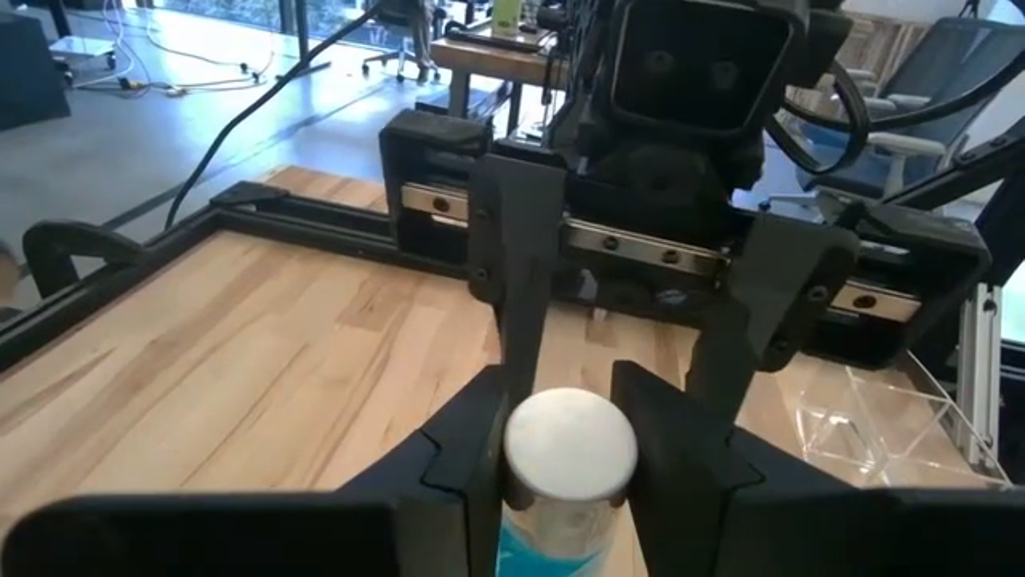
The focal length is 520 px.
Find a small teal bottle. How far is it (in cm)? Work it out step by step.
Position in the image: (570, 441)
Opposite edges: (510, 480), (625, 487)
Apparent size = sqrt((625 - 510)^2 + (487 - 480)^2) = 115 px
True size ≈ 1.8 cm
Depth = focal length * true size / apparent size = 520 * 1.8 / 115 = 8.1 cm
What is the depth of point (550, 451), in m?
0.085
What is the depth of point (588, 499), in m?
0.080
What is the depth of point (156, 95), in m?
3.421
